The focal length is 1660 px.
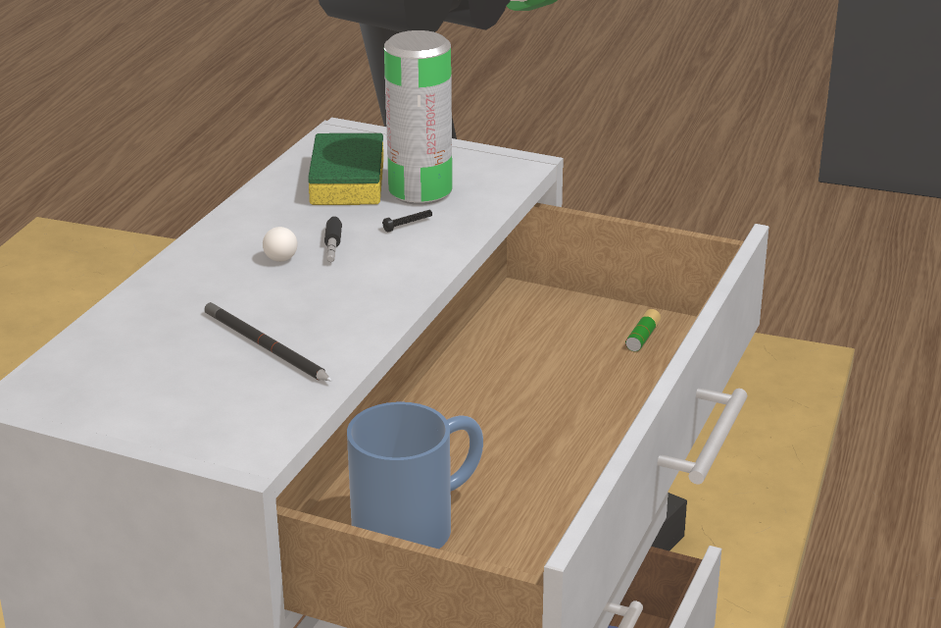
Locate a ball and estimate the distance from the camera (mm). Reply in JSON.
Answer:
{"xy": [279, 243], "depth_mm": 1261}

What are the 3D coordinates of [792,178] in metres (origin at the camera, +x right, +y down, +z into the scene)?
(0.808, -0.340, 4.153)

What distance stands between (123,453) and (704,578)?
2.097ft

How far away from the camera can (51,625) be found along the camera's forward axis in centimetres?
116.9

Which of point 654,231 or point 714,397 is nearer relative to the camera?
point 714,397

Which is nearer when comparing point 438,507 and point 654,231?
point 438,507

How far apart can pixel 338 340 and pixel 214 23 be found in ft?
13.473

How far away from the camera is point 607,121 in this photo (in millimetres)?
4461

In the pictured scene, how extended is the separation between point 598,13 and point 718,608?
3.753 meters

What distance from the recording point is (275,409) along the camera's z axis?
110.1cm

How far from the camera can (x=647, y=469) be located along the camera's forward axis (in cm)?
113.3

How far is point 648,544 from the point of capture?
150.1cm

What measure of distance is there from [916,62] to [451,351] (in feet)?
9.236

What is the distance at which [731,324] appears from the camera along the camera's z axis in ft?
4.270

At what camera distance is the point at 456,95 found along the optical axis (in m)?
4.617

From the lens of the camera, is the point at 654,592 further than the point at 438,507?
Yes

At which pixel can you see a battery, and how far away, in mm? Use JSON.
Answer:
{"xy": [643, 330], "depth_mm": 1375}

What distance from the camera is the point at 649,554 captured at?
1.566 metres

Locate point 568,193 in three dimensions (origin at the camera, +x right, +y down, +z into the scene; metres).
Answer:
(0.240, -0.296, 4.082)
